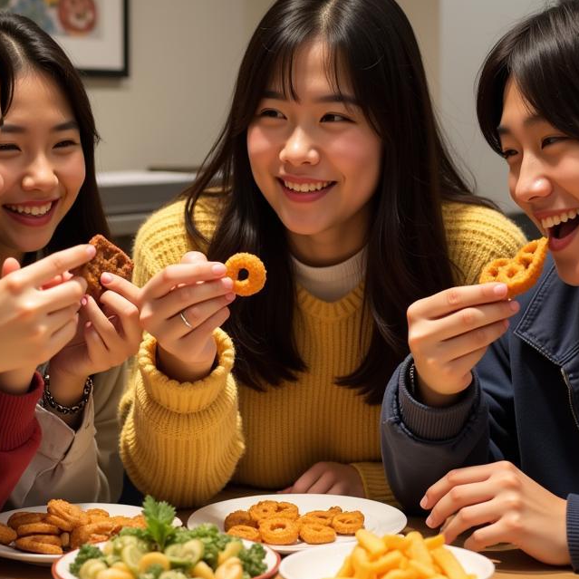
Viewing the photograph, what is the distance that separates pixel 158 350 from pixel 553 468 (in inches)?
27.8

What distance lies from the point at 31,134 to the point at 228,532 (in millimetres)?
981

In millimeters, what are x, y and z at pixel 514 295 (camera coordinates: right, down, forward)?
(353, 10, 1776)

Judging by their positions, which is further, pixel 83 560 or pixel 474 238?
pixel 474 238

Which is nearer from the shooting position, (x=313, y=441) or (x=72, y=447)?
(x=72, y=447)

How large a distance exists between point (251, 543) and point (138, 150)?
325 cm

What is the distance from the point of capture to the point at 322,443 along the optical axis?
2.34 meters

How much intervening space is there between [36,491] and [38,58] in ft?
2.87

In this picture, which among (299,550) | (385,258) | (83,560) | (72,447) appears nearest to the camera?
(83,560)

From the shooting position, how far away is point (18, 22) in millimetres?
2276

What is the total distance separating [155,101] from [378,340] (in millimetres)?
2557

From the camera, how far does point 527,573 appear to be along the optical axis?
151 cm

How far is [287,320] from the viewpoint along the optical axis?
234 cm

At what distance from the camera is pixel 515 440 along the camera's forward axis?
6.46 feet

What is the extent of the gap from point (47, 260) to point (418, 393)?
0.67m

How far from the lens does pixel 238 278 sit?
212 cm

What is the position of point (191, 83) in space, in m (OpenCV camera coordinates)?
(-0.42, -0.88, 4.74)

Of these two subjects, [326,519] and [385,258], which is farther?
[385,258]

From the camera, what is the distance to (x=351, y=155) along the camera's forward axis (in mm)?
2254

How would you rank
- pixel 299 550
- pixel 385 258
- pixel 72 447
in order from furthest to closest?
pixel 385 258, pixel 72 447, pixel 299 550

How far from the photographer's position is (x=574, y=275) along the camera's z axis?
180cm

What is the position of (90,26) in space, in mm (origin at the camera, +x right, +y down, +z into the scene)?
(-764, -1007, 4237)

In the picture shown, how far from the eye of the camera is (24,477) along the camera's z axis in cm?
187
